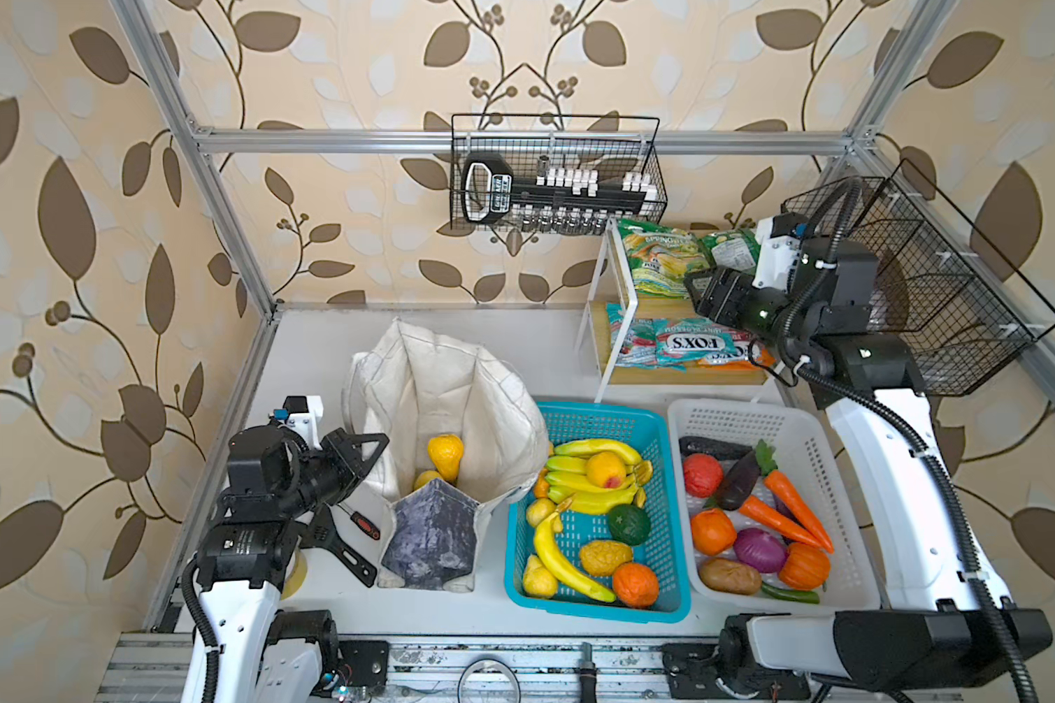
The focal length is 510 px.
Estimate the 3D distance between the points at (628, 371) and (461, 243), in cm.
47.3
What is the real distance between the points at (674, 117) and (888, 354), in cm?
61.5
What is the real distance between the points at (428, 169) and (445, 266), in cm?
24.3
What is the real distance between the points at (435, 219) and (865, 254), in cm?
61.7
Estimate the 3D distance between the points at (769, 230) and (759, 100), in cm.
42.7
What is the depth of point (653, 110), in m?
0.908
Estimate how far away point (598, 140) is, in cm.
91.3
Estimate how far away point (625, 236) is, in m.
0.832
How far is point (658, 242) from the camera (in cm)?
80.8
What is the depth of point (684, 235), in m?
0.841
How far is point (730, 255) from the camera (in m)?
0.804
